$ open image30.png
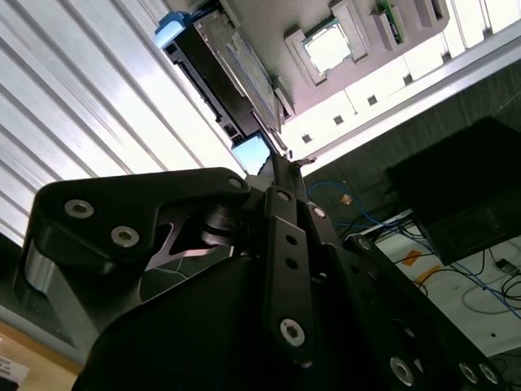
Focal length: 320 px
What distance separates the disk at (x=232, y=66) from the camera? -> The depth is 18.9 centimeters.
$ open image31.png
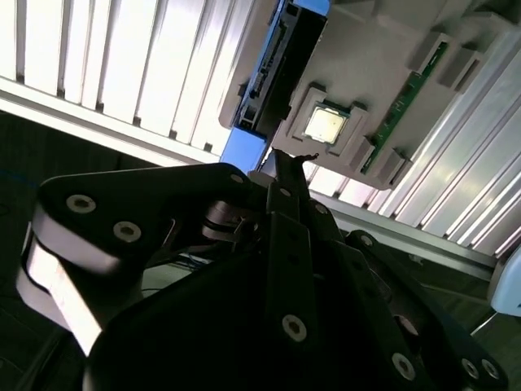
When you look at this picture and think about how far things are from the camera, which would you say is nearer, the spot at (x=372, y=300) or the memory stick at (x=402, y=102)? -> It looks like the spot at (x=372, y=300) is nearer.
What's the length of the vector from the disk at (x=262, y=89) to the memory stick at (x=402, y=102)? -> My estimate is 18.8 centimeters.
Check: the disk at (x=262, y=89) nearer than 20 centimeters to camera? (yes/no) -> Yes.
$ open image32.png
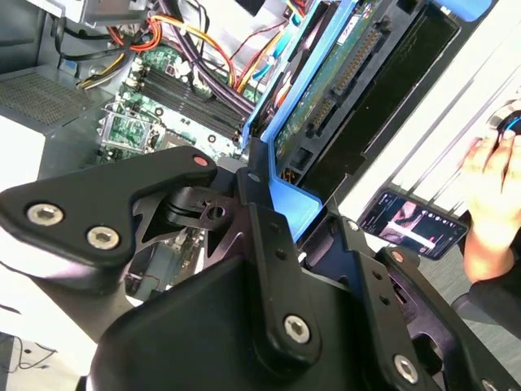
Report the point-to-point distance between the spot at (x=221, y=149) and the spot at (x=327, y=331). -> Just about 38.1 centimeters.
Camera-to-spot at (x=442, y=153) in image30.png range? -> 116.9 centimeters.
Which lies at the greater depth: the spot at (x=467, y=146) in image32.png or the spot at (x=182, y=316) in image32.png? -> The spot at (x=467, y=146) in image32.png, by depth.
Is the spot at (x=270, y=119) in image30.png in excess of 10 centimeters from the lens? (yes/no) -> Yes.
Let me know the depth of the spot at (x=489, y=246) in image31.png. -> About 41.2 centimeters.
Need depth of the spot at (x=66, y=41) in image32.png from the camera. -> The camera is 38.3 centimeters from the spot at (x=66, y=41) in image32.png.
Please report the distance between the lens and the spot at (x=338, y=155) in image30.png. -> 37.1 centimeters.
